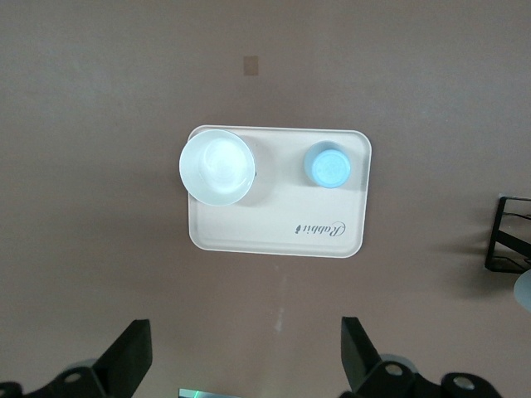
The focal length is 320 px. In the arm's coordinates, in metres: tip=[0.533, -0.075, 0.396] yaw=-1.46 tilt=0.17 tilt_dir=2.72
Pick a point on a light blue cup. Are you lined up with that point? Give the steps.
Light blue cup: at (327, 163)
Where the gripper would land: (282, 184)
Offset right in the picture ≈ 0.067 m
Offset up in the picture ≈ 0.046 m
Picture right, in the arm's axes = (cos(yaw), sin(yaw)) = (cos(-1.46), sin(-1.46)) = (0.111, -0.994)
Picture up, in the arm's axes = (-sin(yaw), cos(yaw)) = (0.994, 0.111)
Move = offset right × picture right + offset up × picture up = 0.067 × (0.111, -0.994) + 0.046 × (0.994, 0.111) = (0.053, -0.061) m
New position = tip + move = (0.533, -0.075) + (0.053, -0.061) = (0.586, -0.136) m
Length of the move = √(0.053² + (-0.061)²) = 0.081 m
Lined up (within 0.02 m)? 0.081 ≥ 0.02, so no
